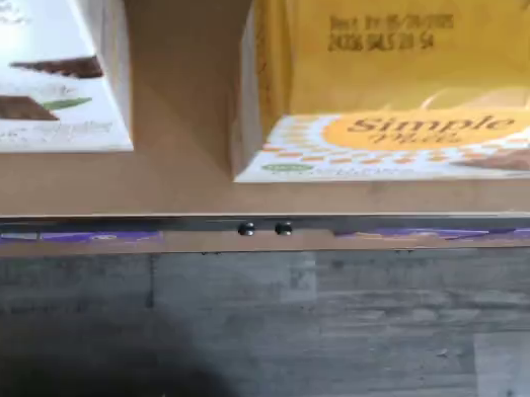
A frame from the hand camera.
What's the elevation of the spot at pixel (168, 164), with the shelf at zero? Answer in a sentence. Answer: Its height is 0.000 m.
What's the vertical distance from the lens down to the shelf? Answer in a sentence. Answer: It's 0.277 m up.
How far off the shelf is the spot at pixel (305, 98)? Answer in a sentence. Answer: It's 0.136 m up.
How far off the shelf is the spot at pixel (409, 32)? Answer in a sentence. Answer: It's 0.137 m up.
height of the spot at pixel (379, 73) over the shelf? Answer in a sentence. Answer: It's 0.137 m up.
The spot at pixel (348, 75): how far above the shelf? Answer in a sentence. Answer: It's 0.137 m up.
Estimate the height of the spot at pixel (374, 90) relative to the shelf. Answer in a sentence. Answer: Its height is 0.137 m.
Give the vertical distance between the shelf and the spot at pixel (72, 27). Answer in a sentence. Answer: Its height is 0.147 m.
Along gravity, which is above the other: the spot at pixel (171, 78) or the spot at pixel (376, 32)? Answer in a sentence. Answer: It's the spot at pixel (376, 32).
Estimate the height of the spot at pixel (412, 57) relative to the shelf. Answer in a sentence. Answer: It's 0.138 m up.
